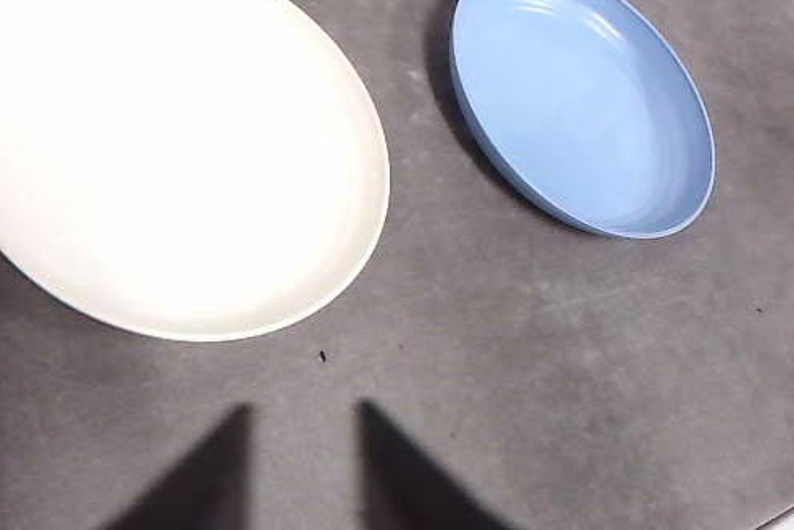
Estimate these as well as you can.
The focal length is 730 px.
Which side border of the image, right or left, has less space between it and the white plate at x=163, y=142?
left
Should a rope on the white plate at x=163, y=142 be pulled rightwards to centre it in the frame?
yes
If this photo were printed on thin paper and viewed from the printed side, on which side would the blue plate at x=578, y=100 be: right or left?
right
